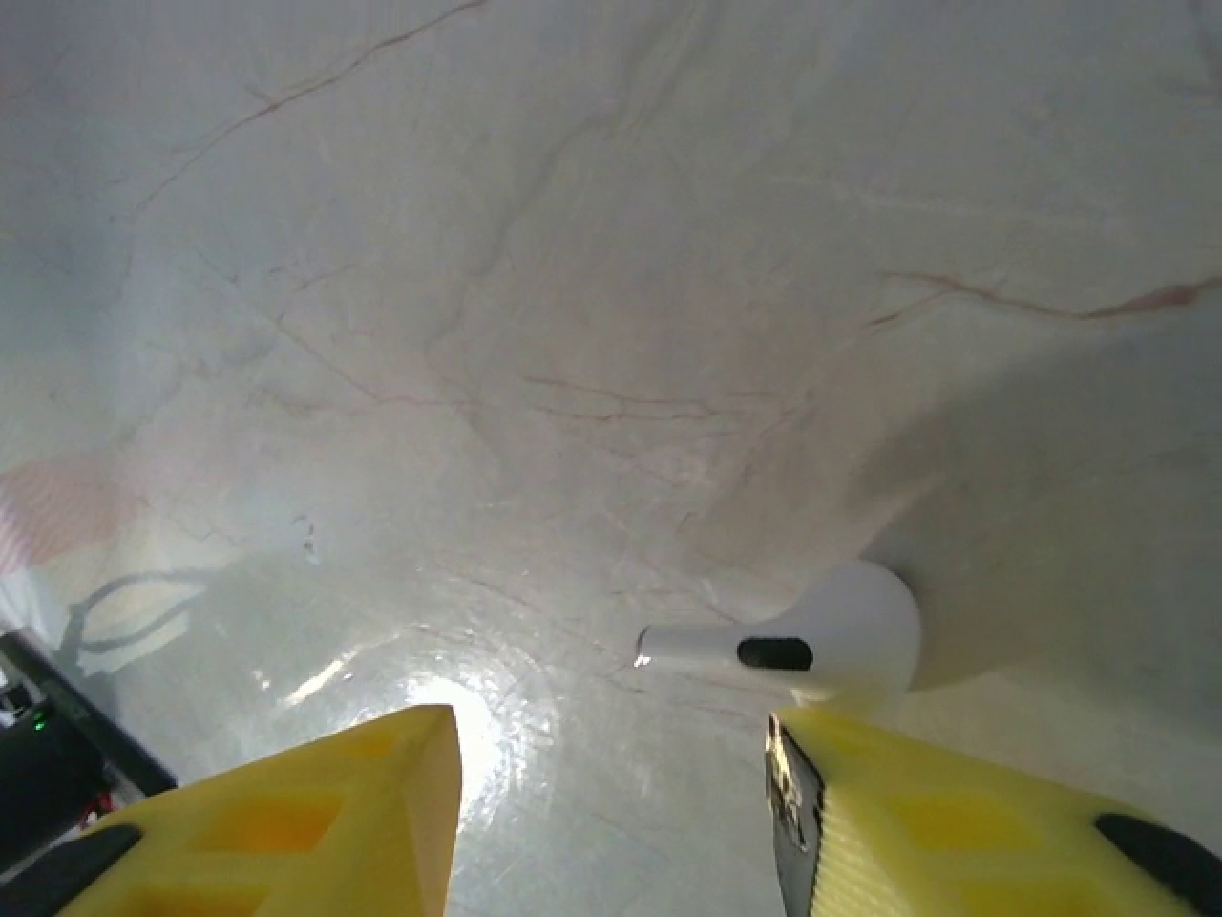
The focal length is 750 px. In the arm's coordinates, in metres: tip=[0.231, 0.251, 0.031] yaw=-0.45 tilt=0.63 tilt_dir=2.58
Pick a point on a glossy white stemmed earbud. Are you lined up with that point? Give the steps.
Glossy white stemmed earbud: at (841, 637)
Going straight down, the gripper lands at: (689, 667)
Error right in the image ≈ 0.022 m
Error up in the image ≈ 0.017 m
Image right, in the arm's axes = (cos(yaw), sin(yaw)) = (cos(-0.45), sin(-0.45)) = (0.900, -0.435)
Image up, in the arm's axes = (-sin(yaw), cos(yaw)) = (0.435, 0.900)
Move = error right · image right + error up · image up = 0.022 · (0.900, -0.435) + 0.017 · (0.435, 0.900) = (0.027, 0.006) m
Goal = tip + move = (0.231, 0.251) + (0.027, 0.006) = (0.258, 0.257) m
Distance to move = √(0.027² + 0.006²) = 0.028 m
Lined up (within 0.02 m)? 0.028 ≥ 0.02, so no
